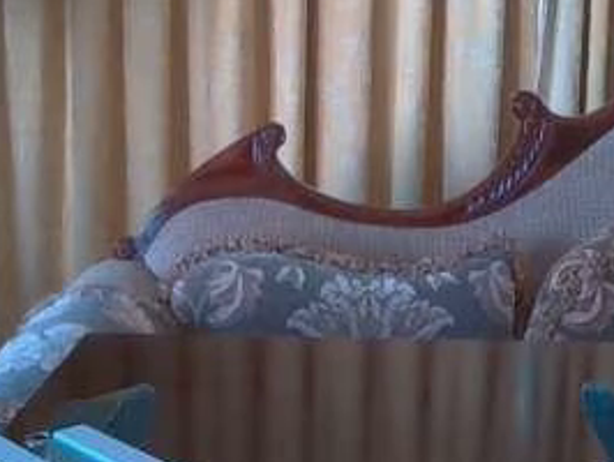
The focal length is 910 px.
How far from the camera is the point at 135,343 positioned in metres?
0.82

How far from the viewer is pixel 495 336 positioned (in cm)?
178.0

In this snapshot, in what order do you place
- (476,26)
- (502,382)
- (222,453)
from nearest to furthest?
(222,453) < (502,382) < (476,26)

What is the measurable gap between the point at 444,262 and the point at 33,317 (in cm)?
79.6

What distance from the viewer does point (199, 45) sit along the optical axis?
2486mm

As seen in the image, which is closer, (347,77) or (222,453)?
(222,453)

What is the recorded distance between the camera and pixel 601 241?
70.29 inches

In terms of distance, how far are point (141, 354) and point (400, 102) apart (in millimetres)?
1801

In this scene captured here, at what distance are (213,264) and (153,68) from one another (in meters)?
0.93

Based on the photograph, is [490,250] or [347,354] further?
[490,250]

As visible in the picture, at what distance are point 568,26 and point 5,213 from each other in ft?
5.39

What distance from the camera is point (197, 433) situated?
2.123 feet

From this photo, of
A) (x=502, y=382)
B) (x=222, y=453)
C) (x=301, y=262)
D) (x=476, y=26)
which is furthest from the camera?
(x=476, y=26)

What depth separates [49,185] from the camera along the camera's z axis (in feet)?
8.49

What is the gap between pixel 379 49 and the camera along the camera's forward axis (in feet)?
8.09

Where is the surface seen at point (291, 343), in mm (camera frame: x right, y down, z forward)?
(-13, 100, 821)

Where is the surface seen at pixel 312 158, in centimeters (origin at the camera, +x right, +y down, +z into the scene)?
(1.7, -20.4, 253.8)

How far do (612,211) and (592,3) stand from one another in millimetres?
800

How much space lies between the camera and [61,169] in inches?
101.77

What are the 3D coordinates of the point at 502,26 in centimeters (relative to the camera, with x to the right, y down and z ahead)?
(52.6, -55.1, 242.0)

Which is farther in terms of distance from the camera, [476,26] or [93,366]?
[476,26]

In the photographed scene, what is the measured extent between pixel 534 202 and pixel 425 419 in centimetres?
138.3

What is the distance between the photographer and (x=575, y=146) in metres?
1.99
